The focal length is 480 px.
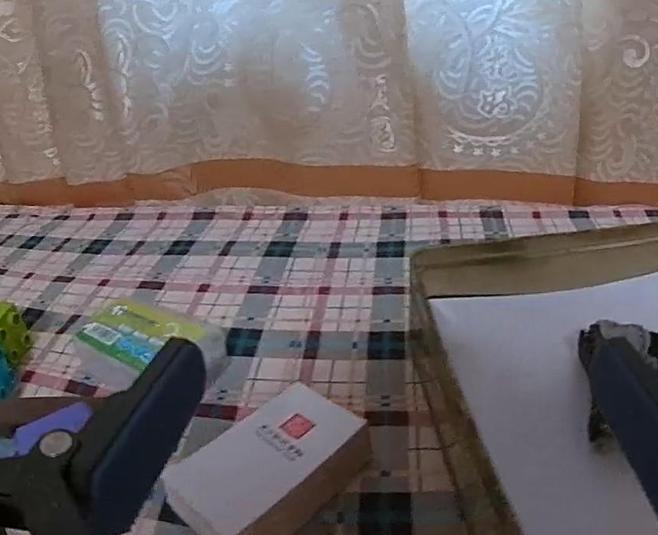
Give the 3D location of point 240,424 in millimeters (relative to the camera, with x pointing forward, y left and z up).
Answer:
(185, 37, -65)

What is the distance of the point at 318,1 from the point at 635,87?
0.939 ft

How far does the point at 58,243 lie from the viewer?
0.387 metres

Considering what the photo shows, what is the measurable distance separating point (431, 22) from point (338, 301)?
23.0cm

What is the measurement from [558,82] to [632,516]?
329mm

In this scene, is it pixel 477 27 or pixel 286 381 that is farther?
pixel 477 27

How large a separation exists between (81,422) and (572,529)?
0.645ft

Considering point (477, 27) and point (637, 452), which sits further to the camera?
point (477, 27)

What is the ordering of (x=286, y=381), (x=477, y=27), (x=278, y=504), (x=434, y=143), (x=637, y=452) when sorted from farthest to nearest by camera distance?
(x=434, y=143)
(x=477, y=27)
(x=286, y=381)
(x=278, y=504)
(x=637, y=452)

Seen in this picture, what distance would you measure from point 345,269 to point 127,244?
19.3 cm

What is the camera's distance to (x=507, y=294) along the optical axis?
26.8 centimetres

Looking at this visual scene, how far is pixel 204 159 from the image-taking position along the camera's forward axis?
437 millimetres

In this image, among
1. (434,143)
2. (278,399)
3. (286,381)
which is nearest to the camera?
(278,399)

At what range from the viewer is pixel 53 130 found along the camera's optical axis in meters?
0.413

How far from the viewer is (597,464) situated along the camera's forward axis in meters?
0.167

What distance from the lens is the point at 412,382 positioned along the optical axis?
235mm

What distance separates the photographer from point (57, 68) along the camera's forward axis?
1.221 ft

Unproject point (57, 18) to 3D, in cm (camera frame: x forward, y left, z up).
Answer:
(34.0, 26.3, 21.5)

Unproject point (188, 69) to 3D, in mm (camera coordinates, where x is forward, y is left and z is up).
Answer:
(387, 132, 173)

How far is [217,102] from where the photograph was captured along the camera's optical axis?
0.410 metres

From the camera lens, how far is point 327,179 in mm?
419

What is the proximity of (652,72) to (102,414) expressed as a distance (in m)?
0.447

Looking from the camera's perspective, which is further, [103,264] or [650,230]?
[103,264]
